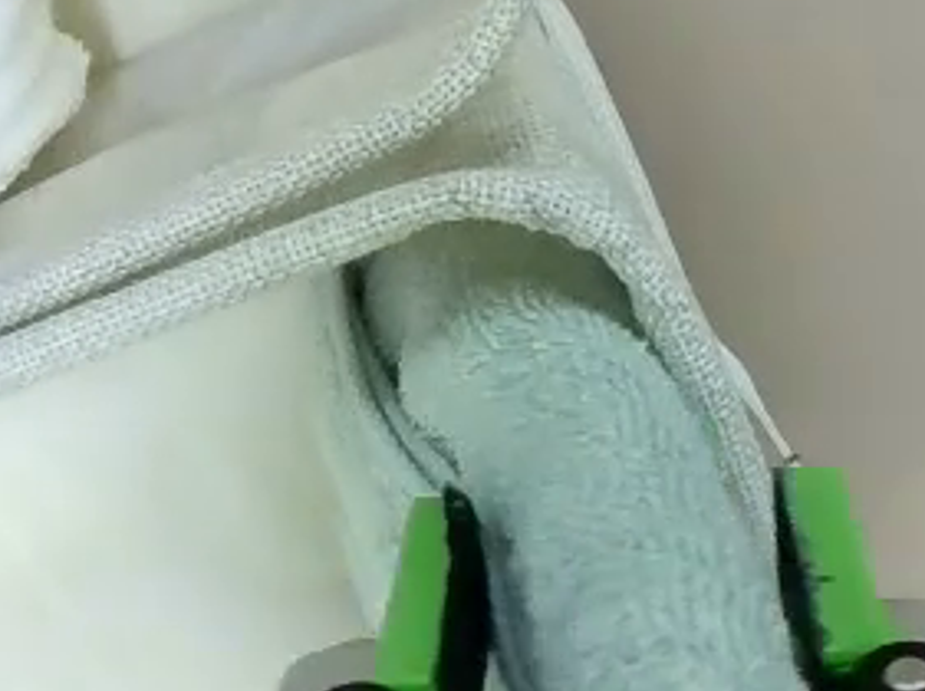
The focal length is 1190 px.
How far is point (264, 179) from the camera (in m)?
0.152
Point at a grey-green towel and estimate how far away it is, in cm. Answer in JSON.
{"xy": [650, 672], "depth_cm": 10.7}
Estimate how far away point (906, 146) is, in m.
0.299
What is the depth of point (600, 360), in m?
0.146
